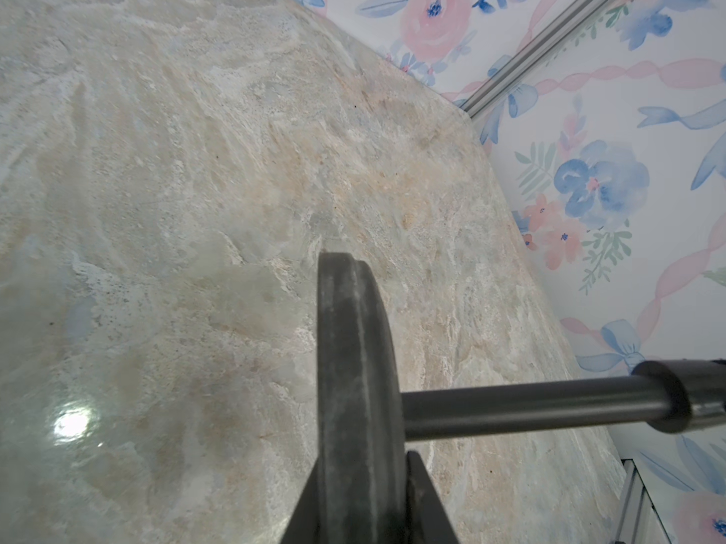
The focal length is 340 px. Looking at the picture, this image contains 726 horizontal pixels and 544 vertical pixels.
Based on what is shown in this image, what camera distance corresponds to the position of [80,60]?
8.53 inches

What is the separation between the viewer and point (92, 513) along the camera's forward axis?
0.144 m

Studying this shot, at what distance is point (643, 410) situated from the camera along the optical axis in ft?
0.407

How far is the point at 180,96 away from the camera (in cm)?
25.6

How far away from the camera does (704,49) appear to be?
1.682 feet

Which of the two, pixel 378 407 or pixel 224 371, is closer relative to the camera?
pixel 378 407

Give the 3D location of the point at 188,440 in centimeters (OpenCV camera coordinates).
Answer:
(-9.1, 8.2, 17.6)

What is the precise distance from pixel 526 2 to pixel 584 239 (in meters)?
0.408

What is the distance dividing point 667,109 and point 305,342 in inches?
27.05

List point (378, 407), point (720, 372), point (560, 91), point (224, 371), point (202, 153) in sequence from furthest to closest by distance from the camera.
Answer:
point (560, 91) > point (202, 153) > point (224, 371) > point (720, 372) > point (378, 407)

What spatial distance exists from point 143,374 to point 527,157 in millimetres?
746

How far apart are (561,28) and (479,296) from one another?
21.61 inches

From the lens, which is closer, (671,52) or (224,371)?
(224,371)

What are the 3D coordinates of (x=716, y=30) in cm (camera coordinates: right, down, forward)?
(54.0, -34.7, 50.3)

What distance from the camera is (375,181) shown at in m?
0.388

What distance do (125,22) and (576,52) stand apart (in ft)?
2.401

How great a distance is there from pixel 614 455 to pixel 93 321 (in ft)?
2.328

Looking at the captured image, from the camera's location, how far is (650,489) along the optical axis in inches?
22.22

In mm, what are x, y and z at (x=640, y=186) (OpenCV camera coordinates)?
(477, -137, 564)

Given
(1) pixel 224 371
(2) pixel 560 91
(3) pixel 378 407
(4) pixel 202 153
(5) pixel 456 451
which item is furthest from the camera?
(2) pixel 560 91

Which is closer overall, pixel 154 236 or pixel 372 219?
pixel 154 236

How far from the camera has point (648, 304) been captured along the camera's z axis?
0.558 metres

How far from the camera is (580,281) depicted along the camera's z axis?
0.628 meters
